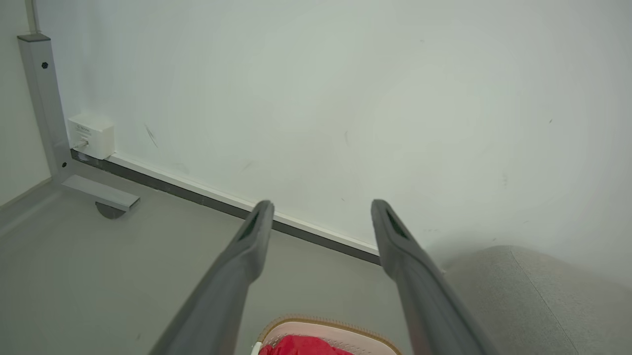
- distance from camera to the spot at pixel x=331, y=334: 46 cm
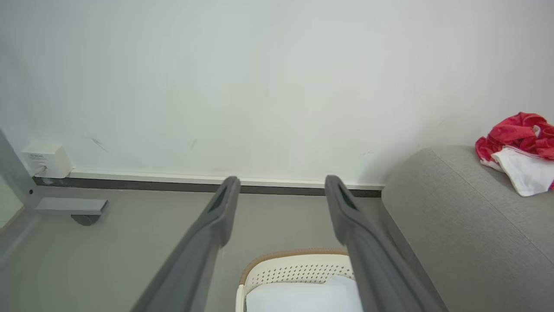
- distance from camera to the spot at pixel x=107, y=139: 60 cm
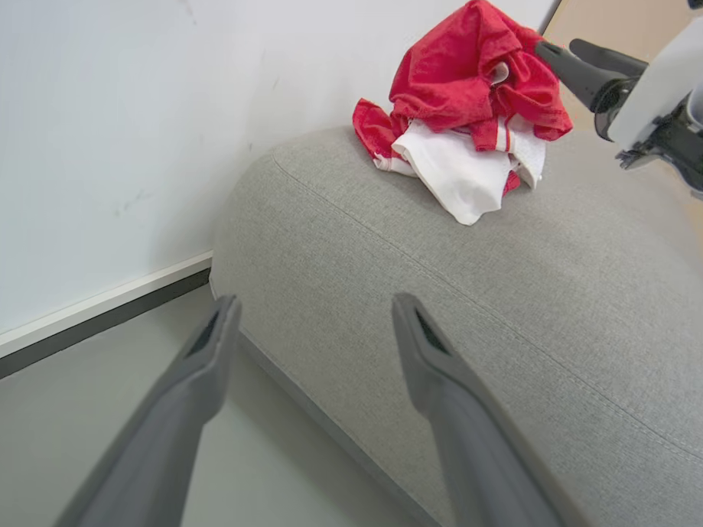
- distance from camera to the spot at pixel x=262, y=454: 47 cm
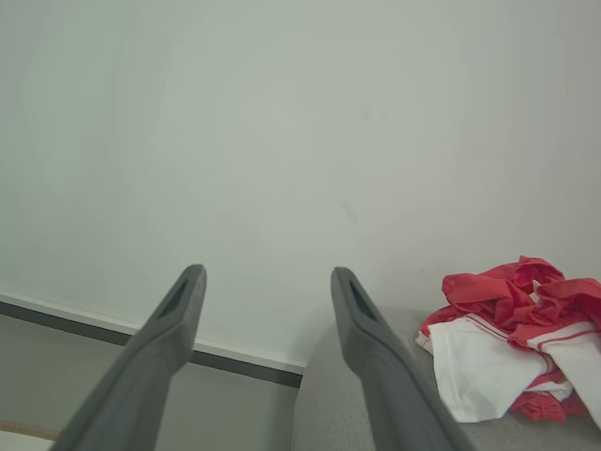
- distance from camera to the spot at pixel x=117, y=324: 68 cm
